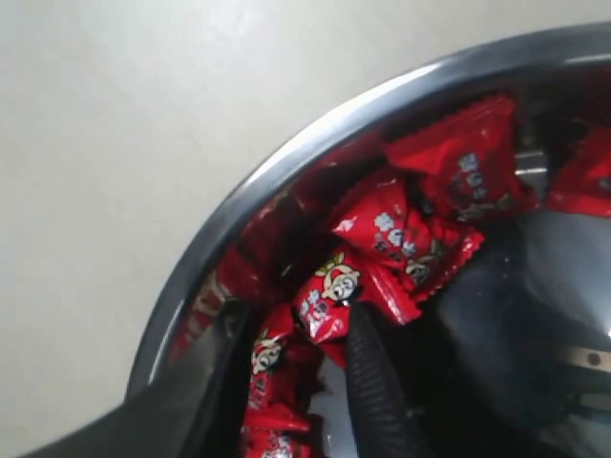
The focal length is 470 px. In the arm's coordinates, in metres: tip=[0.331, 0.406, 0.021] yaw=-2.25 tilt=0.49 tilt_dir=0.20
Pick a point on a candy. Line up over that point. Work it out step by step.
Candy: at (463, 157)
Going straight down, the gripper lands at: (309, 329)
Gap right in the picture ≈ 0.038 m
Gap up in the picture ≈ 0.045 m
Picture right, in the arm's axes = (cos(yaw), sin(yaw)) = (cos(-2.25), sin(-2.25)) = (-0.628, -0.778)
Picture up, in the arm's axes = (-sin(yaw), cos(yaw)) = (0.778, -0.628)
Move = gap right * picture right + gap up * picture up = 0.038 * (-0.628, -0.778) + 0.045 * (0.778, -0.628) = (0.011, -0.058) m
Goal = tip + move = (0.331, 0.406) + (0.011, -0.058) = (0.342, 0.348) m
Length of the move = sqrt(0.011^2 + (-0.058)^2) = 0.059 m
Lined up before moving (within 0.02 m)? 0.059 >= 0.02, so no
